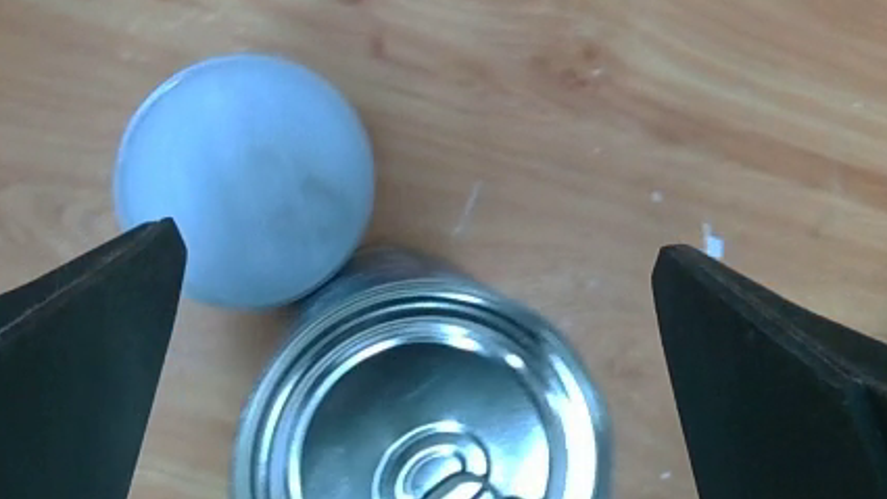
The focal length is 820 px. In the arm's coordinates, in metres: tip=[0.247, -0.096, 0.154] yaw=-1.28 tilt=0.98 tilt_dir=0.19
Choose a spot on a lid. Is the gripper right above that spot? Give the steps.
Lid: pixel (422, 477)
Going straight down, the gripper lands at: (361, 245)
Error right in the image ≈ 0.007 m
Error up in the image ≈ -0.049 m
Image right, in the arm's axes = (cos(yaw), sin(yaw)) = (cos(-1.28), sin(-1.28)) = (0.287, -0.958)
Image up, in the arm's axes = (-sin(yaw), cos(yaw)) = (0.958, 0.287)
Move = error right × image right + error up × image up = 0.007 × (0.287, -0.958) + (-0.049) × (0.958, 0.287) = (-0.045, -0.021) m
Goal = tip + move = (0.247, -0.096) + (-0.045, -0.021) = (0.202, -0.117) m
Distance to move = √((-0.045)² + (-0.021)²) = 0.050 m
Lined up (within 0.02 m)? 0.050 ≥ 0.02, so no
